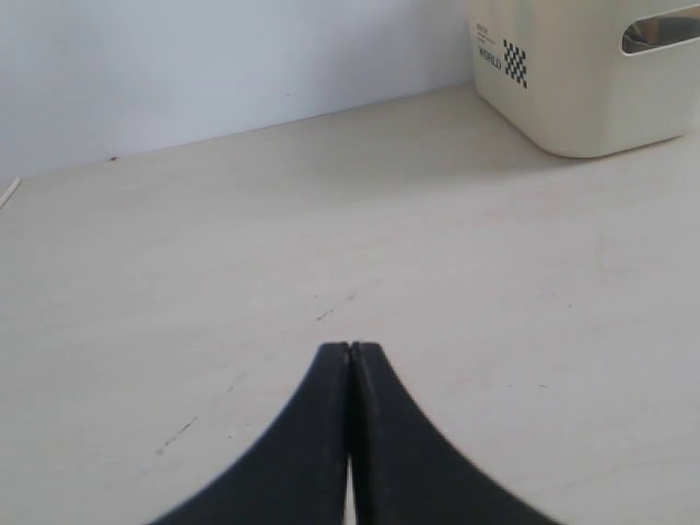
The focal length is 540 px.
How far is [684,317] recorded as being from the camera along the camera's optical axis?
1.061ft

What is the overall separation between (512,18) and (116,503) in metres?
0.464

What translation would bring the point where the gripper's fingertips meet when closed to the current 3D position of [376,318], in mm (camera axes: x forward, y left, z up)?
(249, -18, -23)

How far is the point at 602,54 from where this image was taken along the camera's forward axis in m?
0.414

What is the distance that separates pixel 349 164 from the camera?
552 millimetres

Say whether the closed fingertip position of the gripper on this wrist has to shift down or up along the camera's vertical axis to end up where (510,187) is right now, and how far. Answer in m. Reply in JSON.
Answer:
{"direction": "up", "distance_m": 0.076}

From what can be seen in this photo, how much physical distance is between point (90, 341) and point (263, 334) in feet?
0.445

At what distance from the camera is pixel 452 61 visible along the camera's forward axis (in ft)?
2.115

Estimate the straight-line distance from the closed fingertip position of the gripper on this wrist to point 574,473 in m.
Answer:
0.196

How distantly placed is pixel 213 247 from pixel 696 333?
36.1cm

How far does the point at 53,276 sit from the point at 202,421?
0.248 m

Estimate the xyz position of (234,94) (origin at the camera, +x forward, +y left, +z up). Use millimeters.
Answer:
(639, 134, 170)

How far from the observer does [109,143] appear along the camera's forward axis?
659 mm

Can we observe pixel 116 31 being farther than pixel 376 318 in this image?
Yes

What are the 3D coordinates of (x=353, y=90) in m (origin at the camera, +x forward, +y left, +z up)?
(0.652, -0.007, 0.179)

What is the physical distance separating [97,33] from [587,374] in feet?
1.875

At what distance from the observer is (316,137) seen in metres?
0.619

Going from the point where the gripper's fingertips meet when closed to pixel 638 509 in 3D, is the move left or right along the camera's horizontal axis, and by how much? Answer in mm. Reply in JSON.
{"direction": "right", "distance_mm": 129}

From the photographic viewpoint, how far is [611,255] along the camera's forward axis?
0.377 meters

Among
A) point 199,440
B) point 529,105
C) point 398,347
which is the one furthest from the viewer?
point 529,105

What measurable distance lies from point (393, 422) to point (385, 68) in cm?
60.4

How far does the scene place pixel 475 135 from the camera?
554 millimetres

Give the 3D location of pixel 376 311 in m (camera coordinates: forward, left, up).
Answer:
(0.374, -0.020, -0.051)

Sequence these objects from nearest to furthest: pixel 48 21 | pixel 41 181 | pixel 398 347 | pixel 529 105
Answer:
1. pixel 398 347
2. pixel 529 105
3. pixel 48 21
4. pixel 41 181

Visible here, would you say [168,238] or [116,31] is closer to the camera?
[168,238]

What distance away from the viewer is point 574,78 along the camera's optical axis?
1.422 ft

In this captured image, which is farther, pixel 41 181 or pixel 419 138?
pixel 41 181
